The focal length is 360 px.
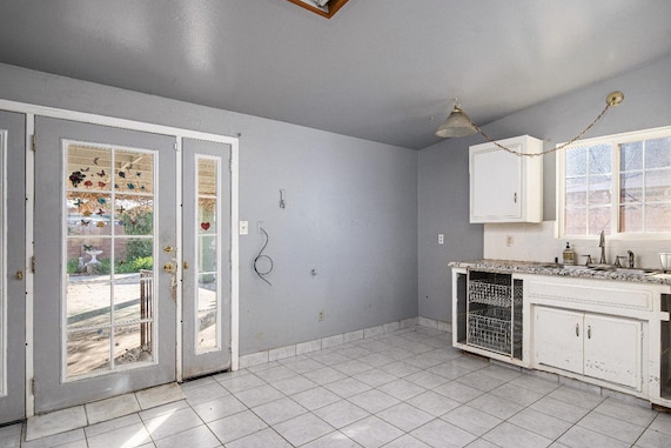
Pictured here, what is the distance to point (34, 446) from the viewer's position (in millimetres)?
2249

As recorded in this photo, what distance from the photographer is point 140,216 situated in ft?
9.99

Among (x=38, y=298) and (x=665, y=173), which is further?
(x=665, y=173)

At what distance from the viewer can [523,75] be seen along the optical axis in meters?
3.26

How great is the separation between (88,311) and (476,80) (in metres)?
3.73

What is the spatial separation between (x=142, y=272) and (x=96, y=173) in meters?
0.85

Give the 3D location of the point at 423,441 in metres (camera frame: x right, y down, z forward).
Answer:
(0.56, 1.38, 2.26)

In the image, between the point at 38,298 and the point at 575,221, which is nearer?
the point at 38,298

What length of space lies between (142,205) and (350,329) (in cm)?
264

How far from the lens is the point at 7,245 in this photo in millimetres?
2527

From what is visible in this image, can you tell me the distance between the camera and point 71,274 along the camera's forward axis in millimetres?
2755

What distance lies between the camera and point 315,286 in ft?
13.3

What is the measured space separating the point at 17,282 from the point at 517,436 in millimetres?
3528

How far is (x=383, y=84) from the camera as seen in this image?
3238 millimetres

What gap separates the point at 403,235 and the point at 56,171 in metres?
3.77

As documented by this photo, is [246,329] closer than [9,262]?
No

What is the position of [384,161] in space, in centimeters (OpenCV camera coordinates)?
(65, -81, 477)

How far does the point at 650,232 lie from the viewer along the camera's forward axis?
126 inches

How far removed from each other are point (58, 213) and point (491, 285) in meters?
3.79

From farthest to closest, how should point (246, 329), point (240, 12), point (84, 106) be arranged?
1. point (246, 329)
2. point (84, 106)
3. point (240, 12)

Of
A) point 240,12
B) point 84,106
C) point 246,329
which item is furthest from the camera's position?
point 246,329

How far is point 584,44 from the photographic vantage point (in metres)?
2.84

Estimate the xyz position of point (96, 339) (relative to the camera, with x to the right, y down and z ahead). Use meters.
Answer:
(-1.86, 0.90, 2.85)
